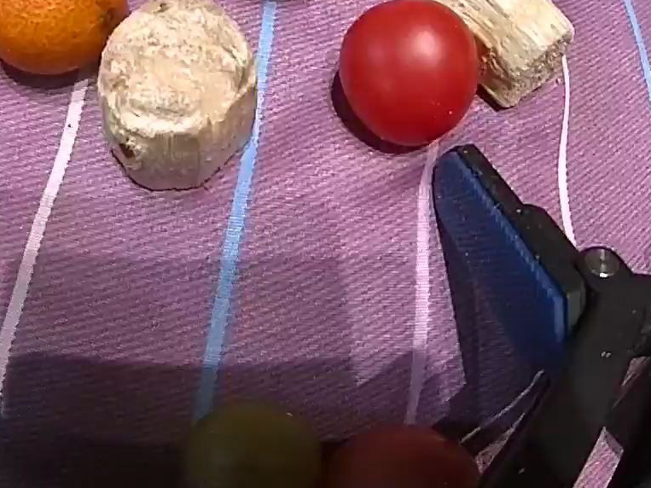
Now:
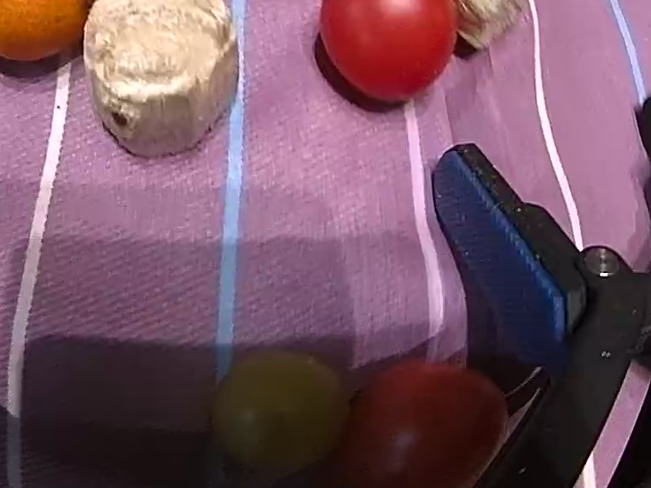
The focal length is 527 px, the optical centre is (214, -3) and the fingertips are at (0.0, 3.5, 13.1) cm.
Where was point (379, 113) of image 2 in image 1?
[393, 162]
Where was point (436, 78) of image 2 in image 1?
[454, 129]
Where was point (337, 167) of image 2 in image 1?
[344, 217]
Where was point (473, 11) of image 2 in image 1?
[503, 68]
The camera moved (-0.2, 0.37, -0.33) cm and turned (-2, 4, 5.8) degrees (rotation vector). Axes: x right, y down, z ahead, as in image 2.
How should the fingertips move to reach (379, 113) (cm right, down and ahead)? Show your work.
In image 1: (393, 162)
Lens distortion: too large to triangulate
Depth ~ 11.8 cm
Right of the camera ~ 3.9 cm
Down from the camera ~ 2.8 cm
Offset = (right, down, depth) - fingertips = (3.9, 2.8, 11.8) - (0.0, 3.5, 13.1) = (3.9, -0.7, -1.3) cm
Between the fingers? maybe
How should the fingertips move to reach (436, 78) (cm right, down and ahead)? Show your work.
In image 1: (454, 129)
Lens distortion: too large to triangulate
Depth ~ 11.2 cm
Right of the camera ~ 5.1 cm
Down from the camera ~ 1.9 cm
Offset = (right, down, depth) - fingertips = (5.1, 1.9, 11.2) - (0.0, 3.5, 13.1) = (5.1, -1.6, -1.9) cm
Between the fingers? no
